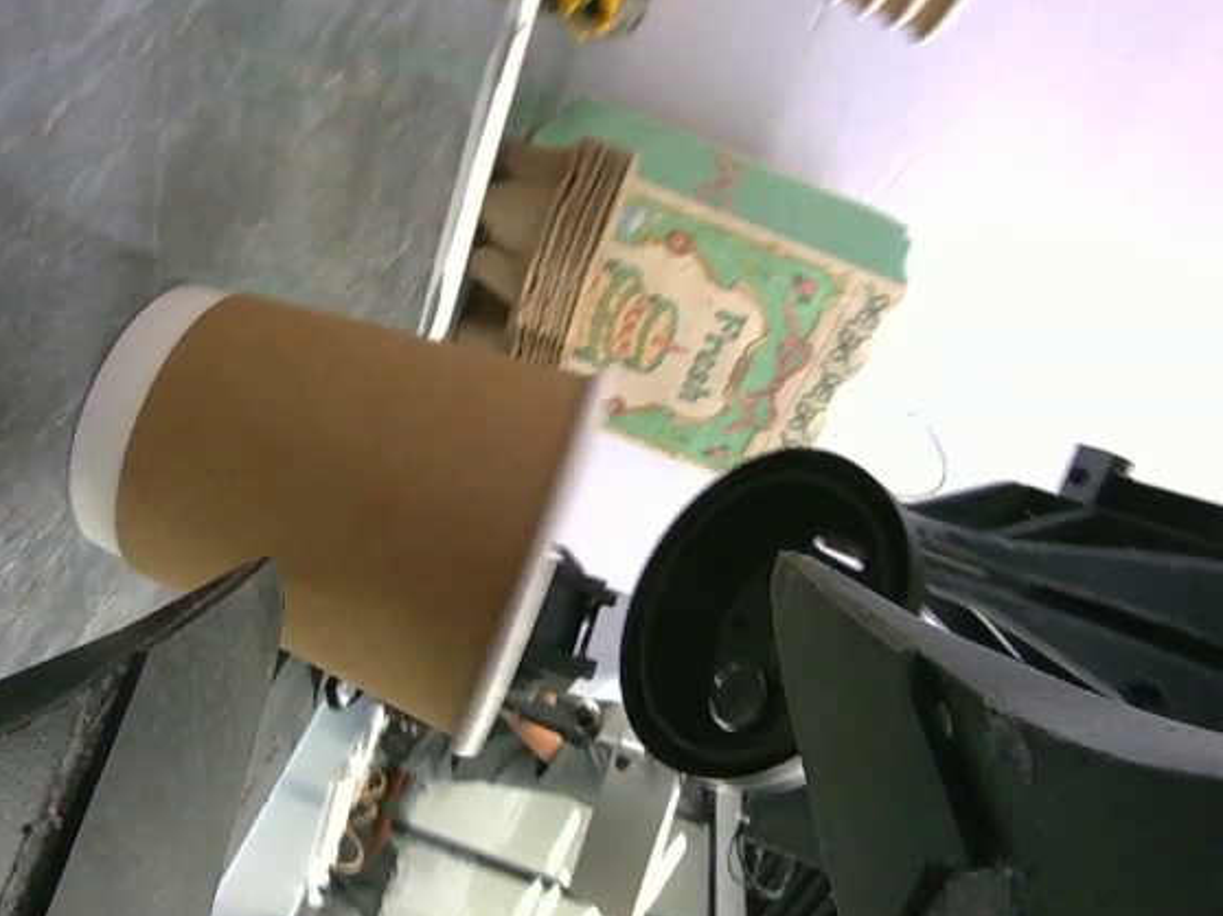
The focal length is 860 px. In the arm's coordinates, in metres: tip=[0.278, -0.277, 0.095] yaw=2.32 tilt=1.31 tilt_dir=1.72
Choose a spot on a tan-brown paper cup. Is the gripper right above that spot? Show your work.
Tan-brown paper cup: at (397, 467)
Where the gripper would land: (286, 501)
Gap right in the image ≈ 0.011 m
Gap up in the image ≈ -0.001 m
Image right, in the arm's axes = (cos(yaw), sin(yaw)) = (cos(2.32), sin(2.32)) = (-0.681, 0.732)
Image up, in the arm's axes = (-sin(yaw), cos(yaw)) = (-0.732, -0.681)
Move = gap right × image right + gap up × image up = 0.011 × (-0.681, 0.732) + (-0.001) × (-0.732, -0.681) = (-0.007, 0.009) m
Goal = tip + move = (0.278, -0.277) + (-0.007, 0.009) = (0.271, -0.268) m
Length of the move = √((-0.007)² + 0.009²) = 0.011 m
Lined up (within 0.02 m)? 0.011 < 0.02, so yes
